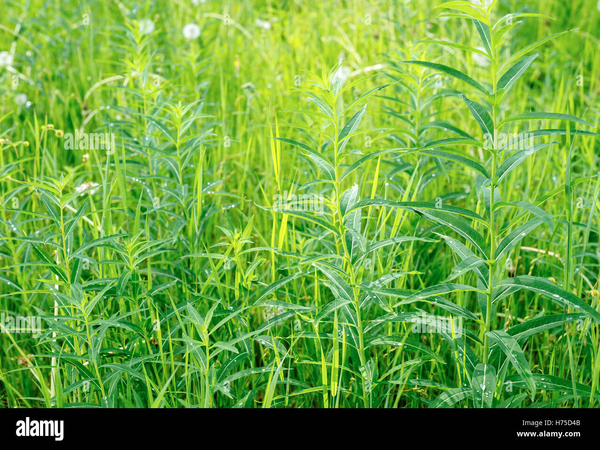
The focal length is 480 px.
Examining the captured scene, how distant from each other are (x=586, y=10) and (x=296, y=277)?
422 centimetres

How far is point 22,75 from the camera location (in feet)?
10.9

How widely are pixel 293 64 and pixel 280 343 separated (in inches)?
101

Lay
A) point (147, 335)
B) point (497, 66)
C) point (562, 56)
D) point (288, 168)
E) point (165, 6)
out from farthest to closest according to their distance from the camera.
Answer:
point (165, 6), point (562, 56), point (288, 168), point (147, 335), point (497, 66)

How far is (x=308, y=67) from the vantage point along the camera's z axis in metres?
3.61

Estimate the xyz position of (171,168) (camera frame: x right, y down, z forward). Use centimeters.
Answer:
(-55, -25, 208)

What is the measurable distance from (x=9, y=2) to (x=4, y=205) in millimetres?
3180

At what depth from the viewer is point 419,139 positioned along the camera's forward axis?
82.7 inches

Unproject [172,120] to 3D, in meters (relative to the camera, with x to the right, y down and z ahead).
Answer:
(-0.59, -0.49, 2.26)

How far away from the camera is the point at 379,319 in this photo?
1.43 metres

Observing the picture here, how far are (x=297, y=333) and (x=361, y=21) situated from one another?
3.45 metres

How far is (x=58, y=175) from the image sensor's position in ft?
8.46

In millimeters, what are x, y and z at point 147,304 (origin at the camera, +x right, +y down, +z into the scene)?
(-572, 298, 1813)

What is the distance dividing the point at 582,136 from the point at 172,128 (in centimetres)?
227

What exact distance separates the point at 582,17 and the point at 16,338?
4.87 m

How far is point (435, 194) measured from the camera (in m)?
2.42

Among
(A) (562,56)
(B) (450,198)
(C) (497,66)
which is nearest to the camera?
(C) (497,66)

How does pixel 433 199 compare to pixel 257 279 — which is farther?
pixel 433 199

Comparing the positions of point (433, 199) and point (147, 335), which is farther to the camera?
point (433, 199)

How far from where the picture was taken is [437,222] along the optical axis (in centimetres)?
134

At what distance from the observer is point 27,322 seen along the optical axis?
1855mm

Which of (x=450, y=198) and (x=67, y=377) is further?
(x=450, y=198)

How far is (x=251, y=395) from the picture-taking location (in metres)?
1.52
